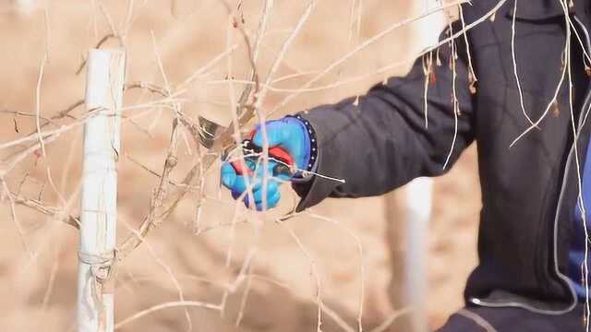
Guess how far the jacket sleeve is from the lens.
2.05m
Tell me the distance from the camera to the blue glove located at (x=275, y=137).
1.89m
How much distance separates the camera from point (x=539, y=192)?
1.98m
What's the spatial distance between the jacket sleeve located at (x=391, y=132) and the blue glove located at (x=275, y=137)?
0.24m
